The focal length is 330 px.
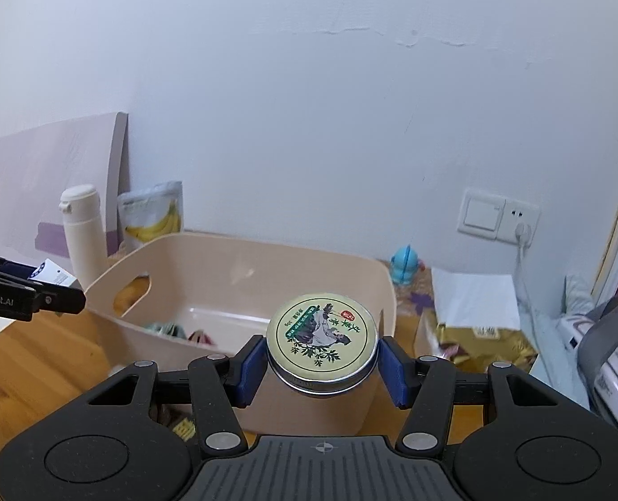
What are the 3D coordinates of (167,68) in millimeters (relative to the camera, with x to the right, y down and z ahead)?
(-327, -418, 632)

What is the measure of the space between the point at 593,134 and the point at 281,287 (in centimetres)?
68.8

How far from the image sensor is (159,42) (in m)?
0.609

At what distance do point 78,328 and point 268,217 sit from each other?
445 mm

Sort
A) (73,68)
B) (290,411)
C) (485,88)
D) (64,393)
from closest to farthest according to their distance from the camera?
(290,411), (64,393), (485,88), (73,68)

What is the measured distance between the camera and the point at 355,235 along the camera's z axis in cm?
68.2

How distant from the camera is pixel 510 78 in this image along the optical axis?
0.488 metres

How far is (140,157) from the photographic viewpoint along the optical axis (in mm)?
730

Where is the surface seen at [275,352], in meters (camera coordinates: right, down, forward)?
(-0.014, 0.041, 0.129)

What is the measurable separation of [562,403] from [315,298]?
0.111 metres

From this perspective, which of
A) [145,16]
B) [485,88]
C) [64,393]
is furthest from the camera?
[145,16]

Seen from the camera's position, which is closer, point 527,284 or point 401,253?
point 401,253

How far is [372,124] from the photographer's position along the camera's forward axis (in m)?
0.593

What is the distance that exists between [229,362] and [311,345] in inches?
1.56

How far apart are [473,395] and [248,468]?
0.069 metres

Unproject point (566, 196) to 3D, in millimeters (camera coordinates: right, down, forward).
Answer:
(534, -122, 537)

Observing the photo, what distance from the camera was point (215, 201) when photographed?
0.728 meters

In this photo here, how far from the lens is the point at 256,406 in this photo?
25.2cm

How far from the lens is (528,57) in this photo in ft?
1.508

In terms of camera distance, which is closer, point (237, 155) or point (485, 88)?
point (485, 88)

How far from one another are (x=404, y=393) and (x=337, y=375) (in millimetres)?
35

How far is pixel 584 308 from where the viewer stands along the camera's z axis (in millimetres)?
550

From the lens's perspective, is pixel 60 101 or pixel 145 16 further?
pixel 60 101
